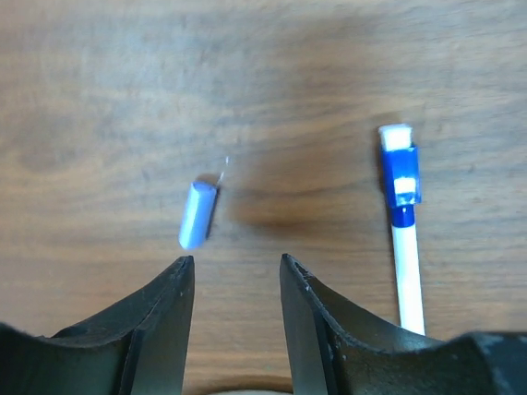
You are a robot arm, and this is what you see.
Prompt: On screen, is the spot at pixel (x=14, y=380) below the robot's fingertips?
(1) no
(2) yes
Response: 2

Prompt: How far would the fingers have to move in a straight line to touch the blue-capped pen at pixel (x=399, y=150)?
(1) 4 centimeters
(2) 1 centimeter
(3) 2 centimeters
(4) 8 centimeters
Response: 4

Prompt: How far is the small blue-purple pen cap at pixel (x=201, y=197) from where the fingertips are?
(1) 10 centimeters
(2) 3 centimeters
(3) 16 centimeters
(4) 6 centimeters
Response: 2

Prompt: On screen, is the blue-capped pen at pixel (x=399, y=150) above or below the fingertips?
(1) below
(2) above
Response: 2

